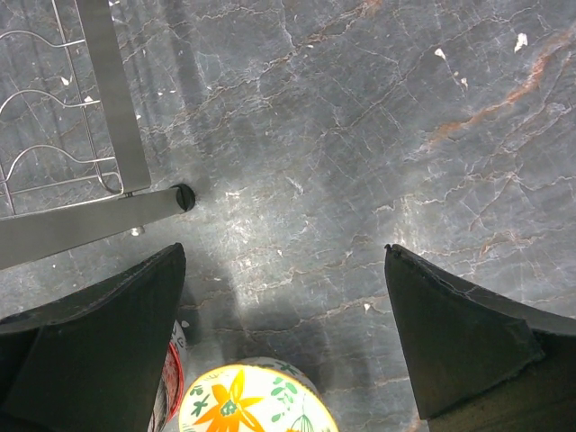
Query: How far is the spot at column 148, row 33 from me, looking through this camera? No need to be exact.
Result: 26 centimeters.
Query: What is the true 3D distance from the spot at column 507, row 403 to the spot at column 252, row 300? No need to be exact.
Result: 23 centimeters.
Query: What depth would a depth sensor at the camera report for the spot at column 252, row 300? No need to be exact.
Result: 29 centimeters.
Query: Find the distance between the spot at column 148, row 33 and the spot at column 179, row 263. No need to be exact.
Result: 21 centimeters.
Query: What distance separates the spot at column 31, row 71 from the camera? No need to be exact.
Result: 29 centimeters.
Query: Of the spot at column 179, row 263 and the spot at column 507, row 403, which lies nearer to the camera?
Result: The spot at column 507, row 403.
